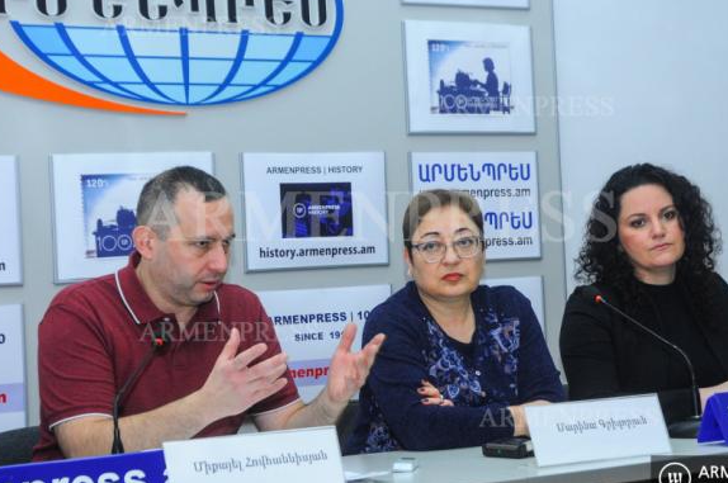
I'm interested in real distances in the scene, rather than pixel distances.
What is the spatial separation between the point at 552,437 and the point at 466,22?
6.27 ft

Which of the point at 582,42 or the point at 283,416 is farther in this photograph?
the point at 582,42

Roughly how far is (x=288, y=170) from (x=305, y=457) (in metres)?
1.59

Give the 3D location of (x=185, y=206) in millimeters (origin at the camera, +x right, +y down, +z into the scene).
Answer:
(-411, -82, 2124)

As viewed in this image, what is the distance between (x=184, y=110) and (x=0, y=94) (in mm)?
533

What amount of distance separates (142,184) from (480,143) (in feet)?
3.81

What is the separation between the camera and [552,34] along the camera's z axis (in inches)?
129

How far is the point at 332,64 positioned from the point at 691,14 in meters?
1.45

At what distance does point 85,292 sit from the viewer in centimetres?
207

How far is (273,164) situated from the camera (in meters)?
2.95

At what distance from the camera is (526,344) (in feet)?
7.59

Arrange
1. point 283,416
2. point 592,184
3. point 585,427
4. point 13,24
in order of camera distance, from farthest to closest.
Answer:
point 592,184
point 13,24
point 283,416
point 585,427

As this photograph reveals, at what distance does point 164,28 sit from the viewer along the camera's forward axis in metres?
2.84

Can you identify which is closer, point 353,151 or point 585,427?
point 585,427

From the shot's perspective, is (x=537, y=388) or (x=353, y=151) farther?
(x=353, y=151)

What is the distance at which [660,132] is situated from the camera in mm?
3421

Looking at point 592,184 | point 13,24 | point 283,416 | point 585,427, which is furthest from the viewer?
point 592,184

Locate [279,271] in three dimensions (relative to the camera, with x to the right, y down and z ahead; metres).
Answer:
(-0.27, 0.10, 2.97)

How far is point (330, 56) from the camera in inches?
120

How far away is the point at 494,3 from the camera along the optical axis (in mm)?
3226

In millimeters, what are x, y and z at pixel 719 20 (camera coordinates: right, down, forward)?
(1375, -853, 3507)

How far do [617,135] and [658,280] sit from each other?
0.95 metres

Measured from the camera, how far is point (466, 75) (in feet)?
10.4
